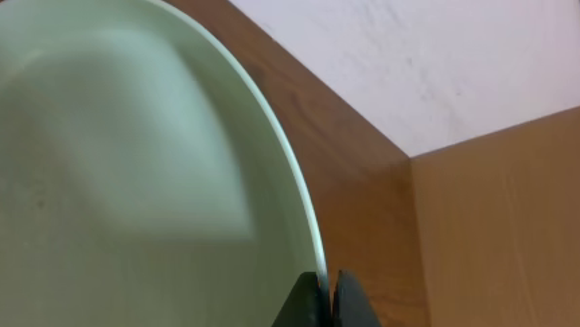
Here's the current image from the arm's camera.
- Estimate, in the real 3D scene, the distance from the cardboard box near <568, 244> to the spot at pixel <351, 128>.
- The straight-line distance between the cardboard box near <568, 244> and the spot at pixel <351, 128> is 38.2 cm.
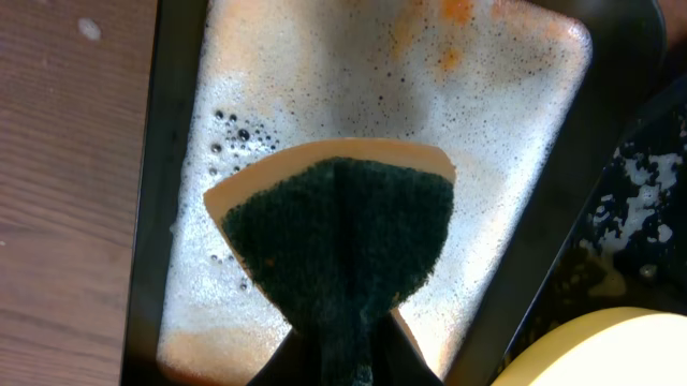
- Estimate, in the real 3D scene, the distance from the spot at pixel <244, 98> to the soapy rectangular tray near <375, 87>.
- The straight-line distance between the spot at pixel <244, 98> and the soapy rectangular tray near <375, 87> is 6.3 cm.
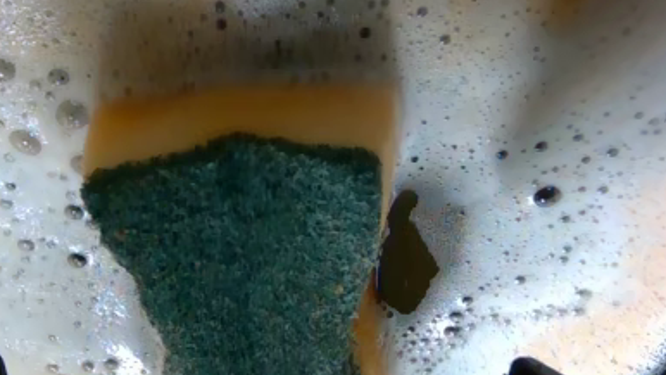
- Estimate, in the real 3D scene, the distance from the green sponge near <242, 299> to the spot at pixel <565, 92>.
- The straight-line distance between the green sponge near <242, 299> and the spot at pixel <565, 92> is 7.0 cm.
